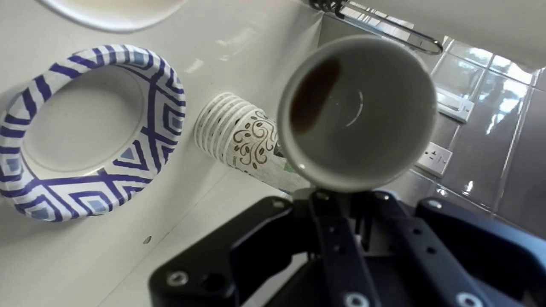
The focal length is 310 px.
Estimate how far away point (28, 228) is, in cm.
26.4
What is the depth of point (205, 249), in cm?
9.7
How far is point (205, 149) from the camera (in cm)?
40.5
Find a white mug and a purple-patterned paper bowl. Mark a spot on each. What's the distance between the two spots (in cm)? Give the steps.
White mug: pixel (375, 115), depth ≈ 15.2 cm
Purple-patterned paper bowl: pixel (168, 107), depth ≈ 29.1 cm
Difference across the image ≈ 15.0 cm
Depth difference = 29.1 − 15.2 = 13.9 cm
Total distance = √(difference across the image² + depth difference²) = √(15.0² + 13.9²) = 20.5 cm
